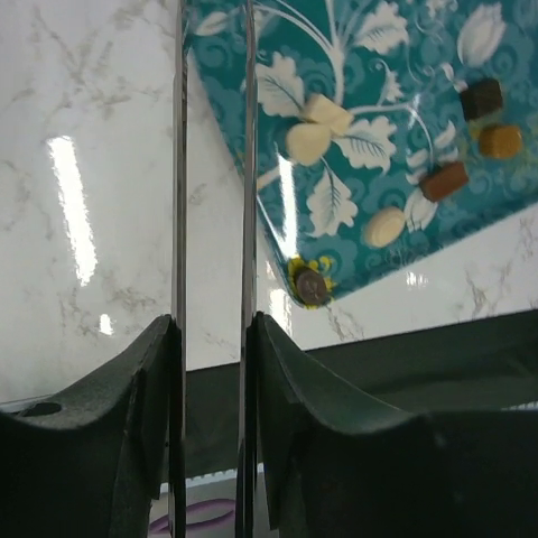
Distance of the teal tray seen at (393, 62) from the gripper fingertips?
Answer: ~30.0 cm
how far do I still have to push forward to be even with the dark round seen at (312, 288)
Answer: ~14.5 cm
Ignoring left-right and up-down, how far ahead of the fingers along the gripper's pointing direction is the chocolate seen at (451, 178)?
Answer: ~20.9 cm
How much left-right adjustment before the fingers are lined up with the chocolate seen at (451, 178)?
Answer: right by 19.7 cm
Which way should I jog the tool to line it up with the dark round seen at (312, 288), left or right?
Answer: right
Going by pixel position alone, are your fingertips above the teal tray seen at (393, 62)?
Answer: no
